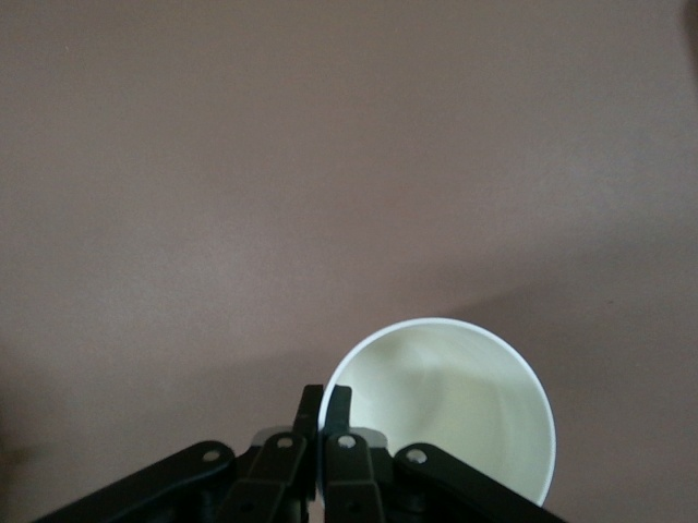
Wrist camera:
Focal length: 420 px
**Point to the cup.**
(457, 403)

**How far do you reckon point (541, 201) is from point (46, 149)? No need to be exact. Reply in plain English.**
They're about 38 cm apart.

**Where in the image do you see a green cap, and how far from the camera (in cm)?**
I don't see any green cap in this image.

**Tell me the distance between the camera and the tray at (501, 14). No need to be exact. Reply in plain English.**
The camera can't see the tray from here.

